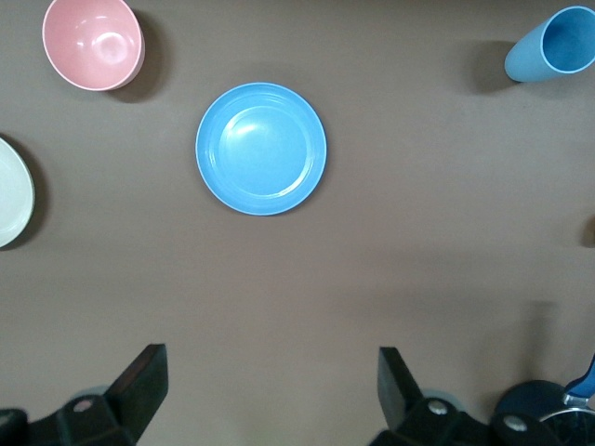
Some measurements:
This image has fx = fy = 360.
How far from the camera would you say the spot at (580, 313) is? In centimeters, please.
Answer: about 61.2 centimeters
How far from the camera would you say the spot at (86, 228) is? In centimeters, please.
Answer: about 59.1 centimeters
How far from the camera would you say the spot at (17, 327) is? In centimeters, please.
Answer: about 62.0 centimeters
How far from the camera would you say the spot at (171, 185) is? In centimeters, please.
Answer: about 57.9 centimeters
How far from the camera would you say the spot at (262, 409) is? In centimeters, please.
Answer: about 64.4 centimeters
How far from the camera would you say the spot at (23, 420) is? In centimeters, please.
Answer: about 9.9 centimeters
